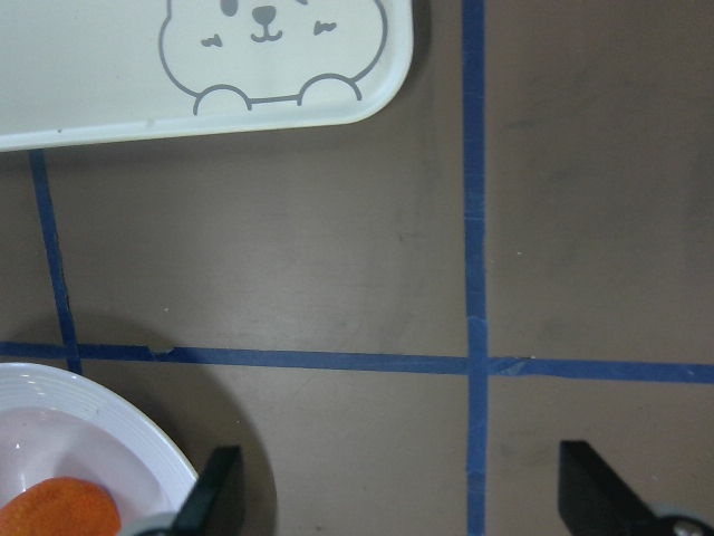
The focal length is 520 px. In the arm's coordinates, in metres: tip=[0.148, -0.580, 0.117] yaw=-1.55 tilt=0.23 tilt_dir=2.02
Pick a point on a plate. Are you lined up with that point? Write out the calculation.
Plate: at (103, 72)
Spot straight below the gripper: (428, 340)
Error right in the picture ≈ -0.169 m
Error up in the picture ≈ 0.140 m
Picture right, in the arm's axes = (cos(yaw), sin(yaw)) = (cos(-1.55), sin(-1.55)) = (0.021, -1.000)
Picture up, in the arm's axes = (-sin(yaw), cos(yaw)) = (1.000, 0.021)
Move = error right * picture right + error up * picture up = -0.169 * (0.021, -1.000) + 0.140 * (1.000, 0.021) = (0.136, 0.172) m
New position = tip + move = (0.148, -0.580) + (0.136, 0.172) = (0.284, -0.408) m
Length of the move = sqrt(0.136^2 + 0.172^2) = 0.219 m
Lined up (within 0.02 m)? 0.219 >= 0.02, so no
